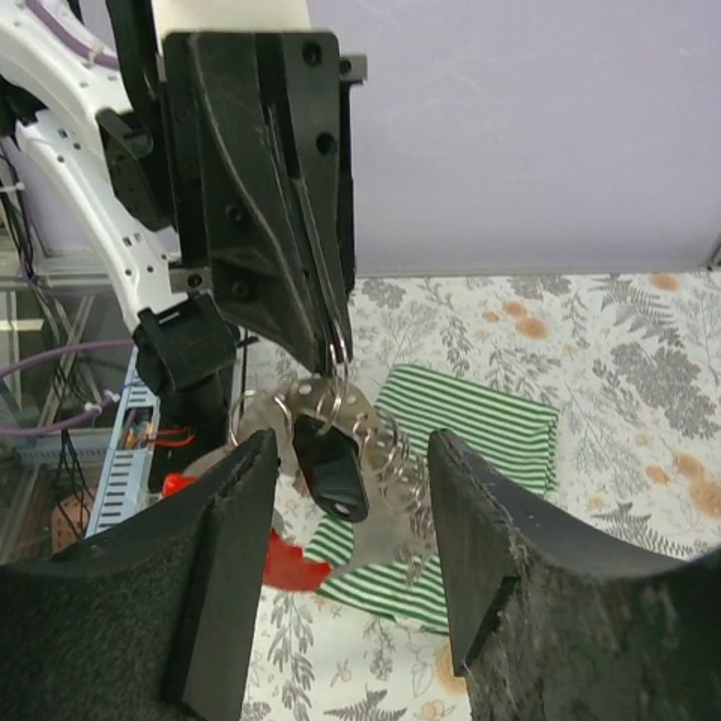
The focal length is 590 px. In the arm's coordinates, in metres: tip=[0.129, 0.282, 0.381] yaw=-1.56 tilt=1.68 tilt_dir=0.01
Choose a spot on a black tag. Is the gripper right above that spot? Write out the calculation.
Black tag: pixel (329, 466)
Going straight down, the gripper lands: below the image
Error right in the image ~ -0.007 m
Error up in the image ~ 0.018 m
Image right, in the arm's axes = (cos(yaw), sin(yaw)) = (cos(-1.56), sin(-1.56)) = (0.011, -1.000)
Image up, in the arm's axes = (-sin(yaw), cos(yaw)) = (1.000, 0.011)
Move = error right * image right + error up * image up = -0.007 * (0.011, -1.000) + 0.018 * (1.000, 0.011) = (0.018, 0.007) m
New position = tip + move = (0.129, 0.282) + (0.018, 0.007) = (0.147, 0.289) m
Length of the move = sqrt(0.018**2 + 0.007**2) = 0.019 m
Lined up (within 0.02 m)? 0.019 < 0.02, so yes
